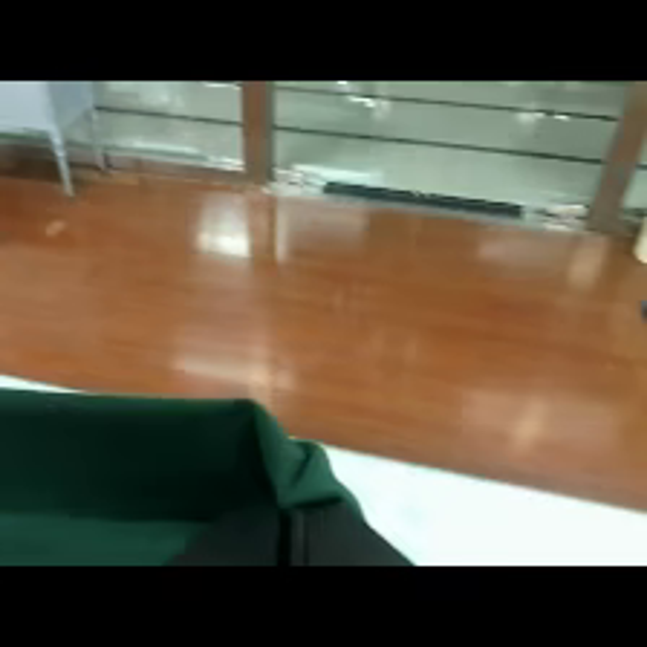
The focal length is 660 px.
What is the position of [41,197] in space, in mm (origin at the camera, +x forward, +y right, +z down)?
(1900, -685, -464)

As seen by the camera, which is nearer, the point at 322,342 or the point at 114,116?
the point at 322,342

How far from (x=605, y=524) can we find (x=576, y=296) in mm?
875

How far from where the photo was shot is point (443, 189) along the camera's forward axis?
1.86 meters

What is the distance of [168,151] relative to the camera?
2.08 m

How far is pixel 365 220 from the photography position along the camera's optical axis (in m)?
1.80

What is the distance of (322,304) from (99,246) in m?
0.61

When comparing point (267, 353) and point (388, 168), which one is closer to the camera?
point (267, 353)

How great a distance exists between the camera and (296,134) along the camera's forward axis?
1931mm

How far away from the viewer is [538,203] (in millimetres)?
1793

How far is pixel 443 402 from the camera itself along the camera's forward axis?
4.135ft

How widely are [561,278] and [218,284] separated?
817 mm

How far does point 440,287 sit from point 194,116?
3.117ft

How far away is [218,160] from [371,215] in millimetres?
535

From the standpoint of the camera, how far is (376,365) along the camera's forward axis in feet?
4.41

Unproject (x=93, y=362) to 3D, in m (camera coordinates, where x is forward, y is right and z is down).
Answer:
(1.313, -0.371, 0.006)

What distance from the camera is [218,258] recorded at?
1653 millimetres

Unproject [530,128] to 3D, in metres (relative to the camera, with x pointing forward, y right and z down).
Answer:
(1.692, 0.635, -0.589)

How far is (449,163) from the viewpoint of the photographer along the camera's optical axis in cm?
181.3

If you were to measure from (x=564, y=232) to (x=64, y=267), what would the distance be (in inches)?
50.25
